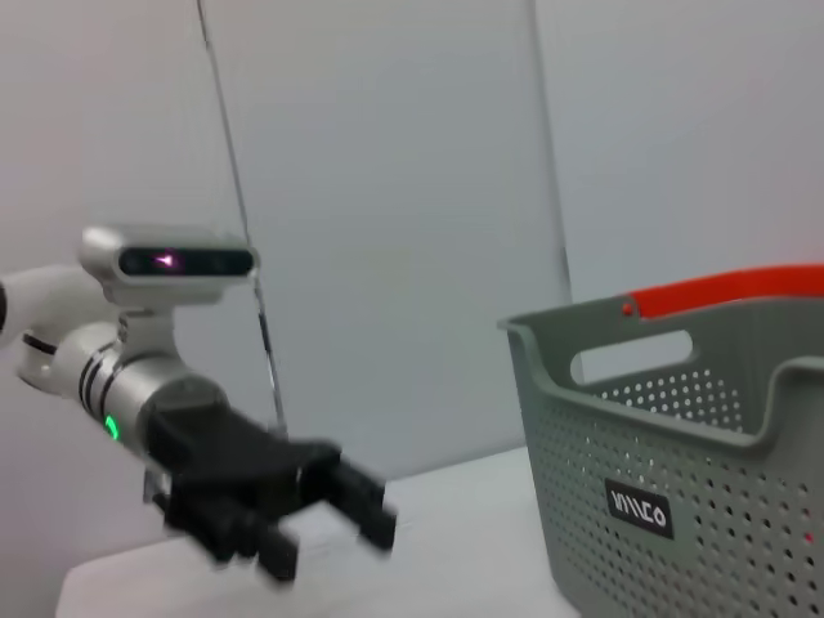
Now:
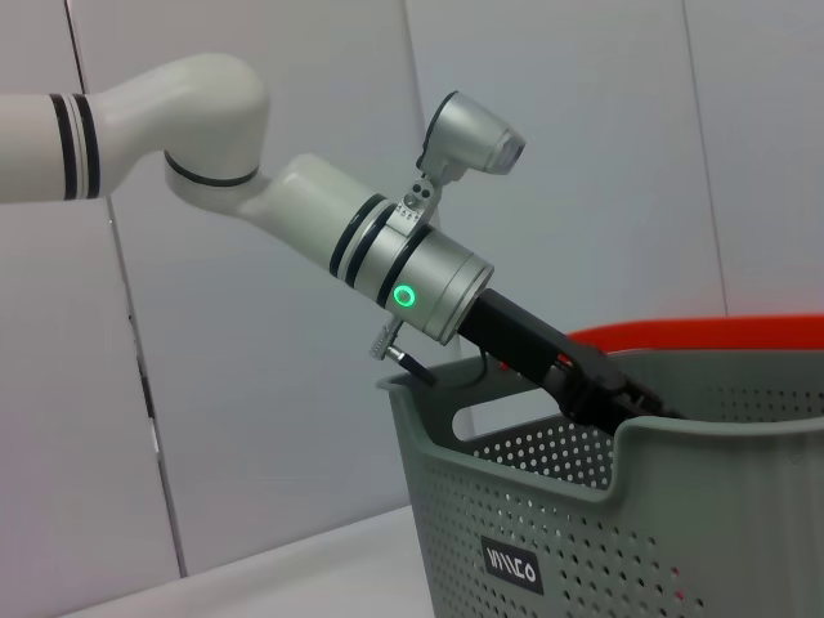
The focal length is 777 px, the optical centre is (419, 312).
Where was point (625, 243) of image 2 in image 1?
[762, 183]
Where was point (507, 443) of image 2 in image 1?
[627, 389]
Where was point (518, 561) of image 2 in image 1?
[646, 505]
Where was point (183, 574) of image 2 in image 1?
hidden
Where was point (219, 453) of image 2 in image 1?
[332, 389]
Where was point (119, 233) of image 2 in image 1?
[239, 172]
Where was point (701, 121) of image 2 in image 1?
out of view
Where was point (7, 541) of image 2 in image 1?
[137, 463]
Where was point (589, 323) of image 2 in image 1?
[716, 269]
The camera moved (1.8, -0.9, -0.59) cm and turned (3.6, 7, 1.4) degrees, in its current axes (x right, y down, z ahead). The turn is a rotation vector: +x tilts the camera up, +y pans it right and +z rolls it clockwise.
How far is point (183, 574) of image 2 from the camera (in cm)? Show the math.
In image 1: hidden, so can't triangulate
Depth ≈ 81.1 cm
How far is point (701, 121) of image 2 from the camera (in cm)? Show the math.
In image 1: out of view, so can't triangulate
Depth ≈ 59.5 cm
